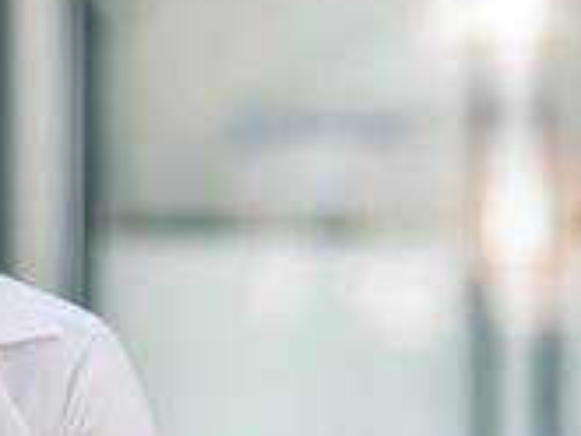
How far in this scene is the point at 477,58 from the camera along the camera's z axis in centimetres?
775

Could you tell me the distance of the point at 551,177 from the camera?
7.75 metres

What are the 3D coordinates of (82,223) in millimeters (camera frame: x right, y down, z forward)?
(-453, 12, 7715)

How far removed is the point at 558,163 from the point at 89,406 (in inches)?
199

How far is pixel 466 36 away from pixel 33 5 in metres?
0.95

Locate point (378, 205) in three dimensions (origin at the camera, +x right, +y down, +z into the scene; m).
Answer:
(0.19, -0.03, 7.75)

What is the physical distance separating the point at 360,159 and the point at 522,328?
0.51 meters

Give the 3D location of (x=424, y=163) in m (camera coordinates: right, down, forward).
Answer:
(0.29, -0.12, 7.76)

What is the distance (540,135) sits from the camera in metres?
7.75

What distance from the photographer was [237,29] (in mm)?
7734

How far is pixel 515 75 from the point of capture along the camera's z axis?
7761mm

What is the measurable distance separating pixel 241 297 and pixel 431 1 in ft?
2.53

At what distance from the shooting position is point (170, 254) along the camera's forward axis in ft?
25.4

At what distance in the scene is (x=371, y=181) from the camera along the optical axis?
7750mm

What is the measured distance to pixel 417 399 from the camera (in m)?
7.77

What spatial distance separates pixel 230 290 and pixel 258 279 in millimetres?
66

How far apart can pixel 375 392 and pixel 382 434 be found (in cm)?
10

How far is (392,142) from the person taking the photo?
7758 mm
